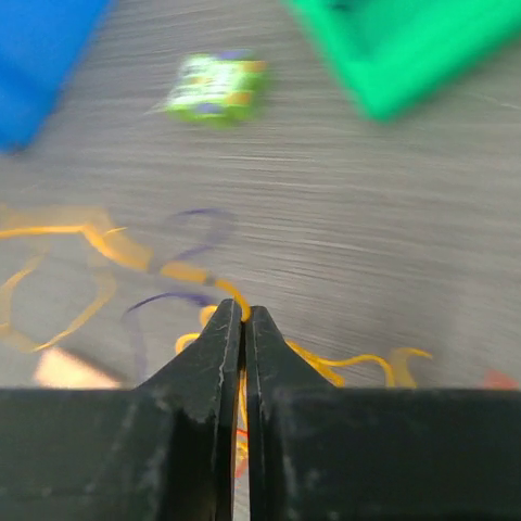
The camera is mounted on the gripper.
[request] sideways move needed to align with the green plastic bin near [397, 46] in centimeters?
[reply] Roughly 7.5 centimetres right.
[request] Do you need to move left to be aligned with the wooden block near [62, 371]? Return a boolean.
[reply] True
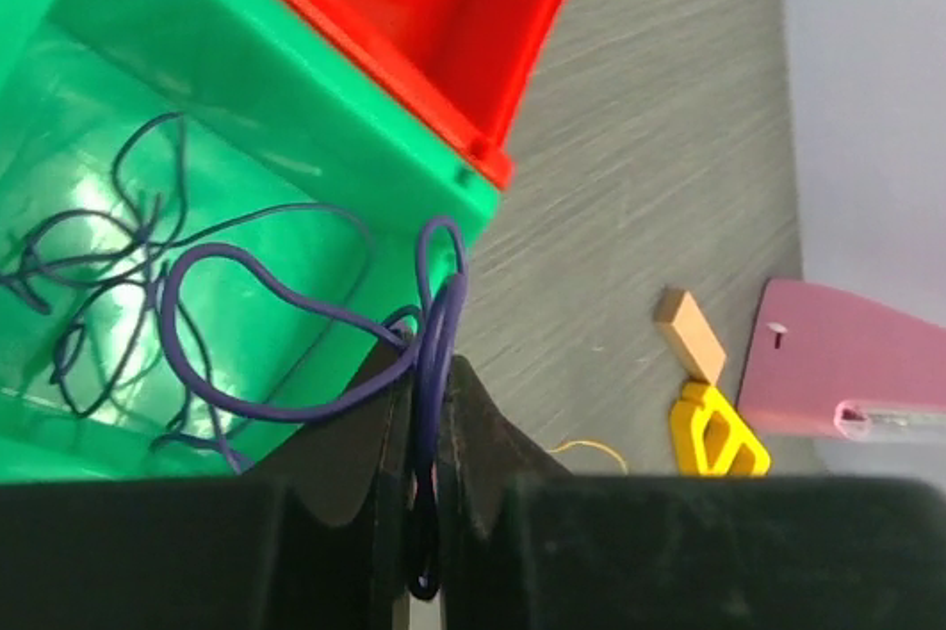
[request] sideways move needed to align with the wooden block near [683, 324] in centimeters?
[reply] Roughly 14.9 centimetres right.
[request] Do you need to move left to be aligned with the green plastic bin near [122, 31]? Return a boolean.
[reply] True
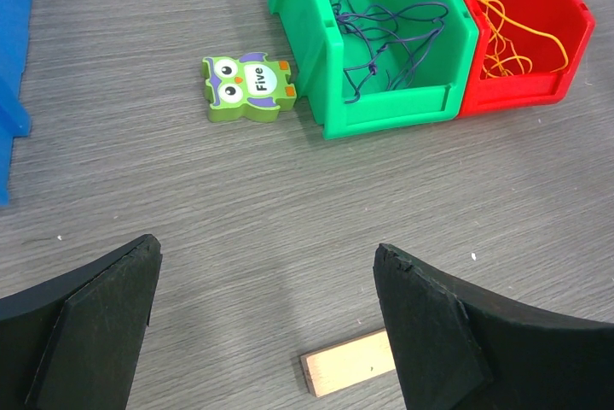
[request] sideways move needed to align with the wooden block near [355, 360] in centimeters?
[reply] Roughly 5.5 centimetres right.
[request] Do you need to move left to be aligned with the green owl block near [250, 90]? Return a boolean.
[reply] True
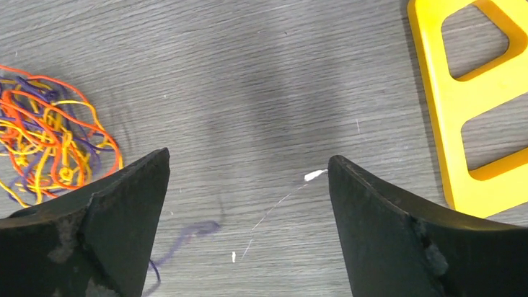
[request] sideways move needed to align with the yellow bracket near [486, 190] in centimeters?
[reply] Roughly 12.8 centimetres right.
